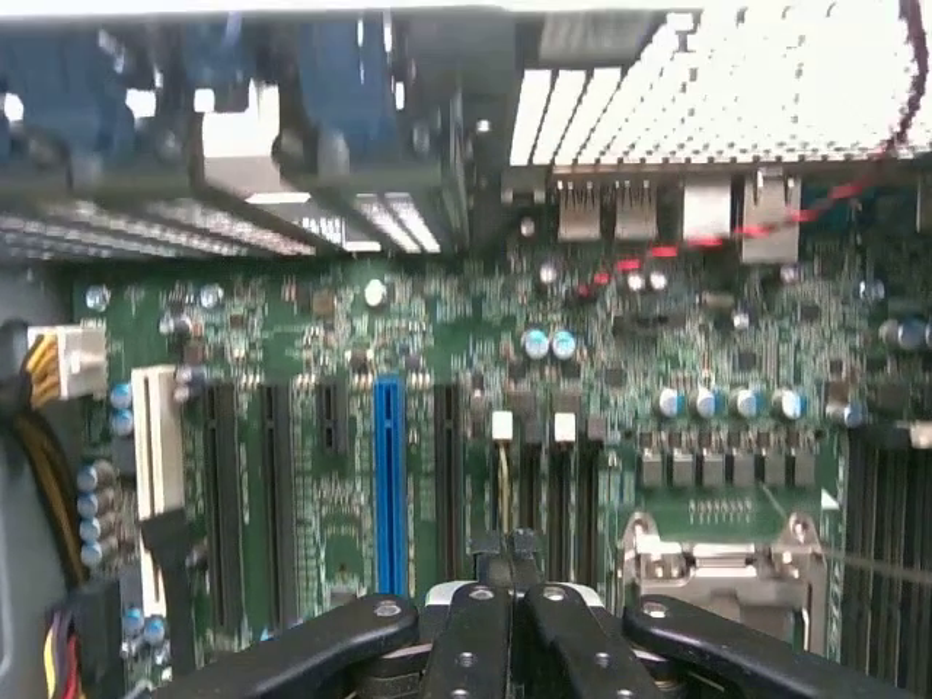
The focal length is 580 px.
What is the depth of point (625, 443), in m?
0.202
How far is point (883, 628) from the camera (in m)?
0.201
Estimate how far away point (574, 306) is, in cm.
19.9
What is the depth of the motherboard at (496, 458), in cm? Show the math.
Physical span ≈ 26.6 cm
Edges: (118, 492), (861, 427)
Apparent span = √((861 − 118)² + (492 − 427)²) = 746 px
Depth = focal length × physical span ÷ apparent span = 580 × 26.6 ÷ 746 = 20.7 cm
